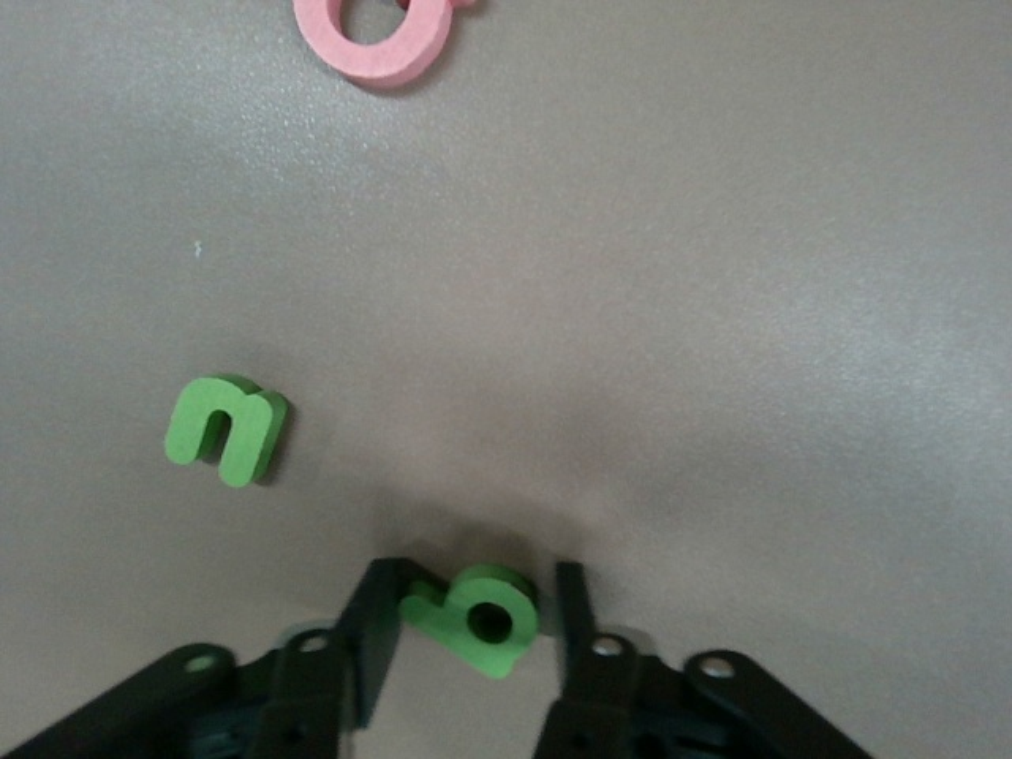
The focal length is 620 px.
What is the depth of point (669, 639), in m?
0.156
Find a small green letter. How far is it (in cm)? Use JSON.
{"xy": [212, 399], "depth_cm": 14.5}
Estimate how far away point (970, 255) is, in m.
0.137
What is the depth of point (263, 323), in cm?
15.0
